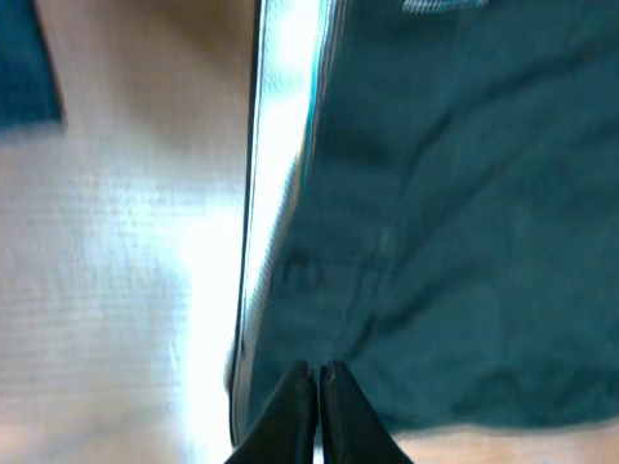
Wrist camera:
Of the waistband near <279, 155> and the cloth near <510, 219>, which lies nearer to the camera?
waistband
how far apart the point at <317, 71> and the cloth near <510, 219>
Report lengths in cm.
12.6
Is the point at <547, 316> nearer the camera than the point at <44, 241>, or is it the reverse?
point at <44, 241>
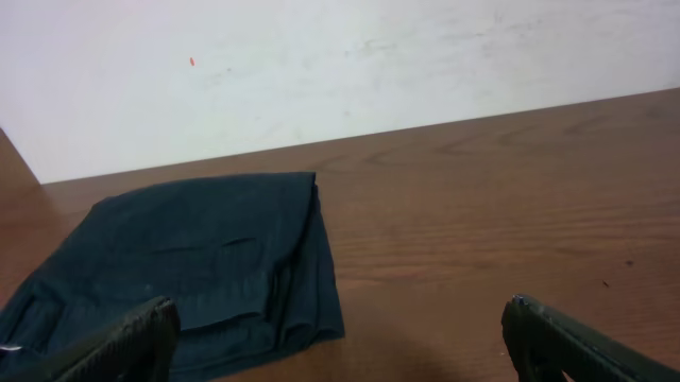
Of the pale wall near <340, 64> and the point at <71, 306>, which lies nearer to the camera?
point at <71, 306>
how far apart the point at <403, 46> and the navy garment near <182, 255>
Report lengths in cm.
43.1
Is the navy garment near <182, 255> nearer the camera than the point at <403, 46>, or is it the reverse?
navy garment near <182, 255>
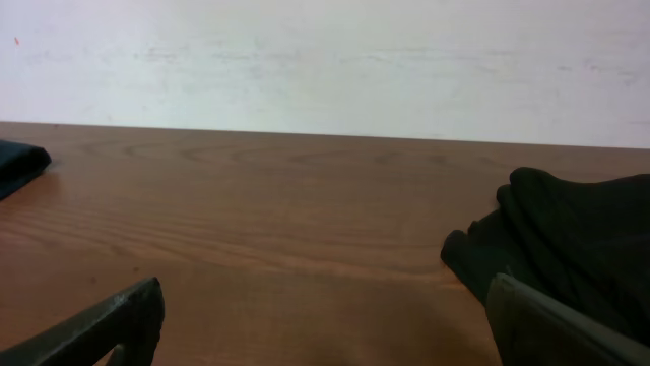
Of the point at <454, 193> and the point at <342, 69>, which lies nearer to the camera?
point at <454, 193>
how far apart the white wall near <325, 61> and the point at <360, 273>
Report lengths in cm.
36.6
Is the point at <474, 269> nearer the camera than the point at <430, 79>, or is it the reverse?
point at <474, 269>
